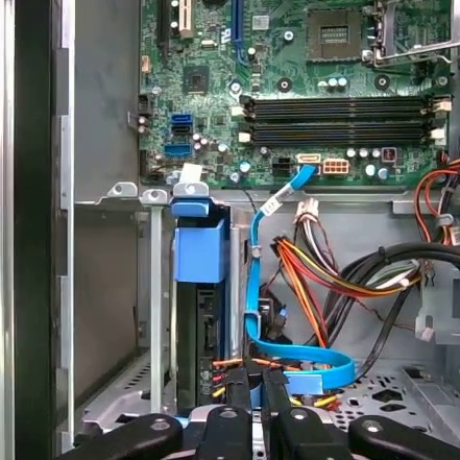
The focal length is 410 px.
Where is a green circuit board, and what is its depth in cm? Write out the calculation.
Location: (307, 27)
Opposite edges: (140, 80), (450, 80)
Size in the image = 450 - 140 = 310 px
Real size ≈ 24.5 cm
Depth = focal length · real size / size in the image = 410 · 24.5 / 310 = 32.4 cm
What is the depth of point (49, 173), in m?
0.192
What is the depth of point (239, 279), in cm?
20.8
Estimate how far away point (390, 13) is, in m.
0.311
